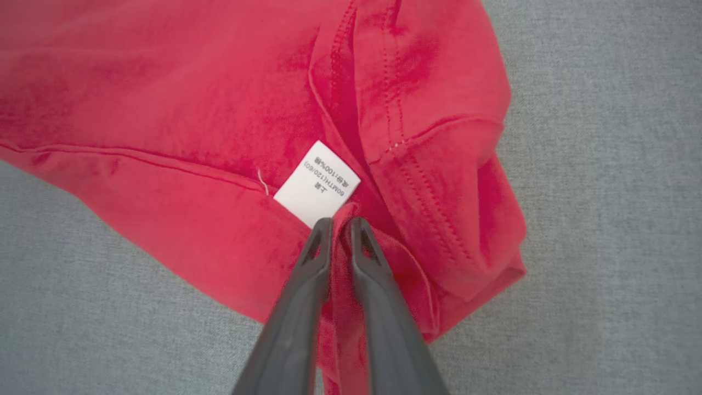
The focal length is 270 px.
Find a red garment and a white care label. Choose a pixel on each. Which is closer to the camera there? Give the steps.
Red garment: at (171, 95), depth ≈ 13.9 cm
White care label: at (318, 188), depth ≈ 11.3 cm
Depths: 11.3 < 13.9
Closer to the camera: white care label
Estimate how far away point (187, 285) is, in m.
0.133
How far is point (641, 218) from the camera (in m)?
0.107
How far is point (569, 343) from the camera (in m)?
0.104
